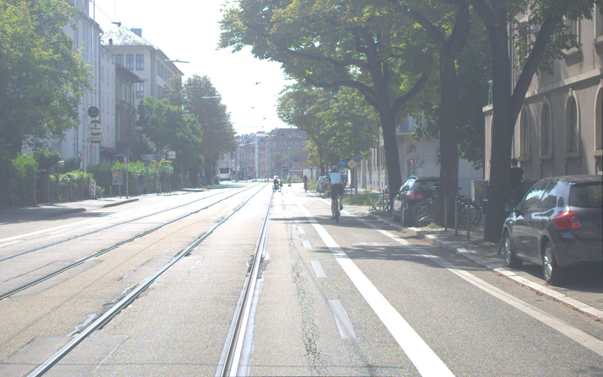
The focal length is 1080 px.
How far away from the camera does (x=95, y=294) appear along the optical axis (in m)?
13.6

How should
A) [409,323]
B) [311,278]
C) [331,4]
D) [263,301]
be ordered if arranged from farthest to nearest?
[331,4] > [311,278] > [263,301] > [409,323]

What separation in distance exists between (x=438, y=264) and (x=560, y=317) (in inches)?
269

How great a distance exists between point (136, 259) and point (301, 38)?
21817 mm

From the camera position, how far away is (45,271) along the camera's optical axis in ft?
56.0

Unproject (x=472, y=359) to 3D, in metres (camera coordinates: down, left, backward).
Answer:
(1.48, -1.47, -9.16)

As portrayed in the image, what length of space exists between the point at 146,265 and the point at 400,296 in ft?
18.9

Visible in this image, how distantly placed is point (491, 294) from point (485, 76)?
39.0 m

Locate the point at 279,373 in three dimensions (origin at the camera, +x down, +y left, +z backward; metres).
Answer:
(1.45, 0.16, -8.36)

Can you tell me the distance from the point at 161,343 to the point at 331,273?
23.9ft

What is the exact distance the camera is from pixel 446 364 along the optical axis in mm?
8830

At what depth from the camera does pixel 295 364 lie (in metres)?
8.61

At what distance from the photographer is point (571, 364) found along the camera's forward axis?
29.4 feet

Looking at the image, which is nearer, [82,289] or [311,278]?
[82,289]

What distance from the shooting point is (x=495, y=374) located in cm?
839

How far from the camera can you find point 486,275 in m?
17.0

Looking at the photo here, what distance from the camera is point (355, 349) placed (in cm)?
940

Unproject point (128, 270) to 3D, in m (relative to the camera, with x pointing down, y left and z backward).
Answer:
(1.35, 2.73, -17.14)

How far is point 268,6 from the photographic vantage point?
3949 centimetres

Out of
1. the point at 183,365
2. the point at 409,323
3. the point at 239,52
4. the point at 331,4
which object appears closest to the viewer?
the point at 183,365

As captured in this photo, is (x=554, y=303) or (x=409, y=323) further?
(x=554, y=303)

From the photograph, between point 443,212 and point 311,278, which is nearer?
point 311,278

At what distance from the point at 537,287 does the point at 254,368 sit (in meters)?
7.75
